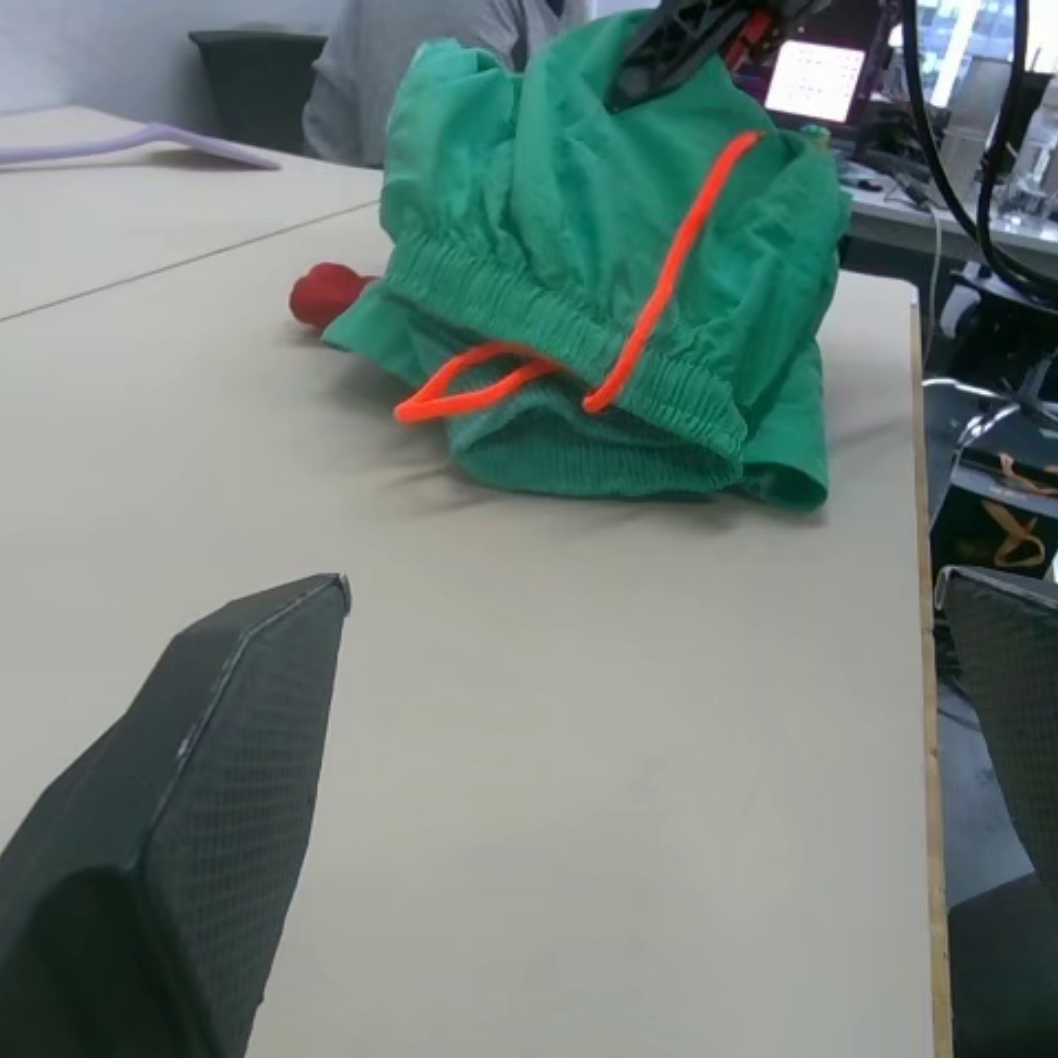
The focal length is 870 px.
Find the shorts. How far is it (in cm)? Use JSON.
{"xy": [616, 263], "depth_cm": 30.3}
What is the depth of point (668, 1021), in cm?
14.3
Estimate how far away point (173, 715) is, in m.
0.065
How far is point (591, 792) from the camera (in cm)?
18.5
